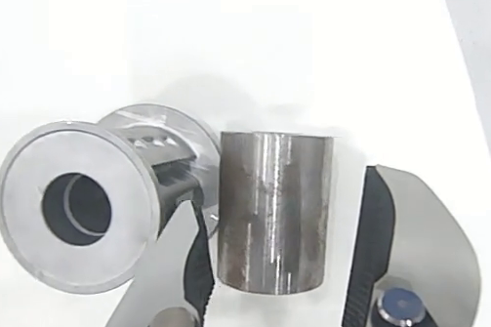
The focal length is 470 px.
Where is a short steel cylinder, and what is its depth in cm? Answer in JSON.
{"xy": [272, 179], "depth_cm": 14.1}
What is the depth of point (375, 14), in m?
0.165
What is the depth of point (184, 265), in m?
0.100
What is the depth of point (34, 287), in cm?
19.7
